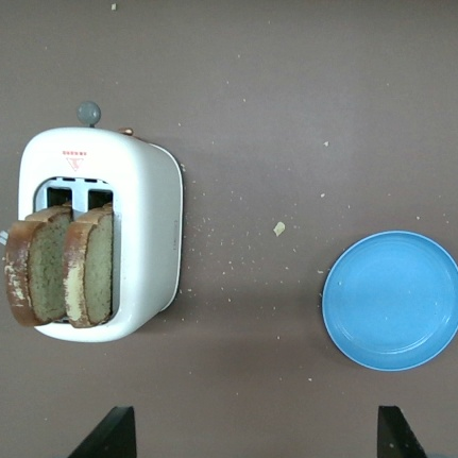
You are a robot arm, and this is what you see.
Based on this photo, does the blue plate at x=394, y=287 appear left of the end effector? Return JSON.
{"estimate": false}

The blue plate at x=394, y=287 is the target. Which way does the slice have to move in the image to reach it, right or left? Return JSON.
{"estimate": "right"}

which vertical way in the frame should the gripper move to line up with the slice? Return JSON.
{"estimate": "up"}

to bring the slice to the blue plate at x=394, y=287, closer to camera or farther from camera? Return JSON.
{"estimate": "farther"}

